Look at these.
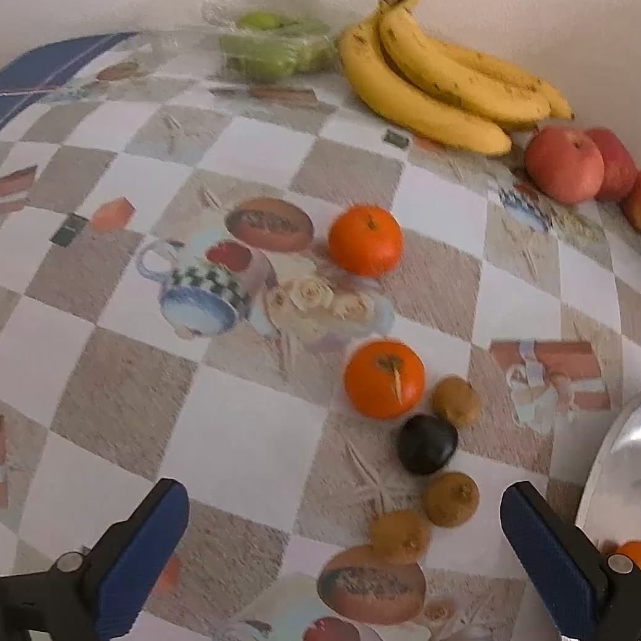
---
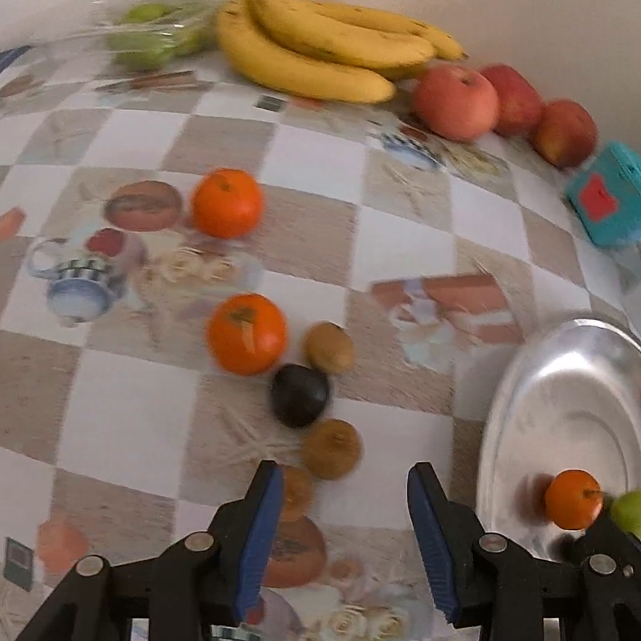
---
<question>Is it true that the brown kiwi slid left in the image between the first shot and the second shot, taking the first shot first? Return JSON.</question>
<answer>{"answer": "yes"}</answer>
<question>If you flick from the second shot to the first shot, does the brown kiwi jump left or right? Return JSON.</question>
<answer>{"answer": "right"}</answer>
